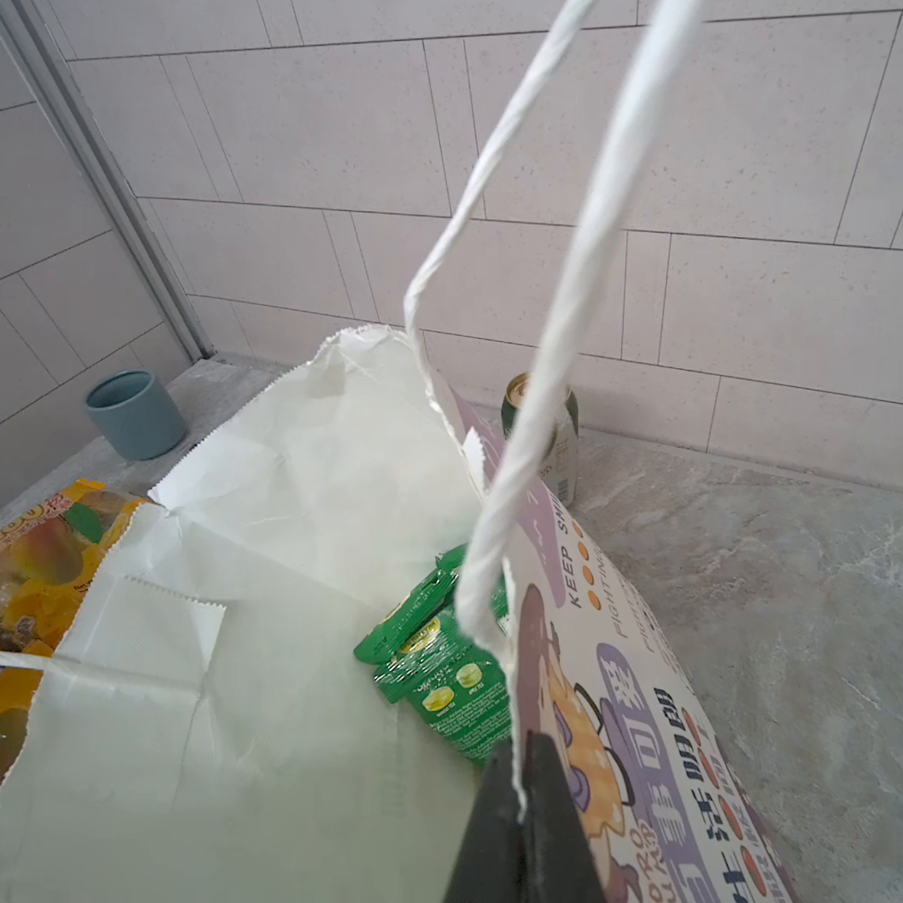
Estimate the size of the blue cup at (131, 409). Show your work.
True size ≈ 10.0 cm
Edges: (112, 376), (159, 455)
Size in the image = √((159 - 112)² + (455 - 376)²) = 92 px
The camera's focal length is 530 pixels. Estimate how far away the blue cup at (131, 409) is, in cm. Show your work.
Depth = focal length · true size / size in the image = 530 · 10.0 / 92 = 57.6 cm
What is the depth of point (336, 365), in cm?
21.8
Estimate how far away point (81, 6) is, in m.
0.530
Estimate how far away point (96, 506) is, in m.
0.488
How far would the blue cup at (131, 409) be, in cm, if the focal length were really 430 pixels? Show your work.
Depth = focal length · true size / size in the image = 430 · 10.0 / 92 = 46.7 cm
